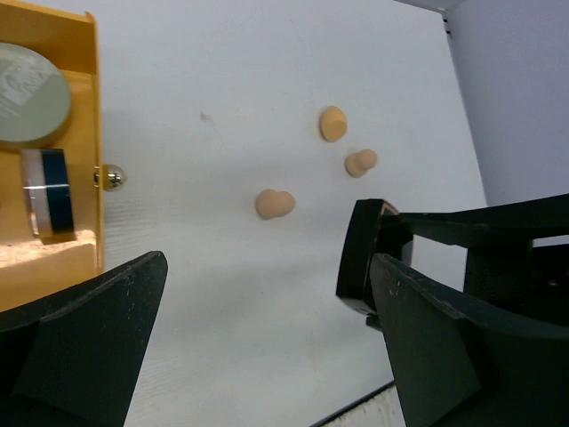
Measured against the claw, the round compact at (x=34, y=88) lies left.
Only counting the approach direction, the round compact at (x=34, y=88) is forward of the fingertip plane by 6 inches.
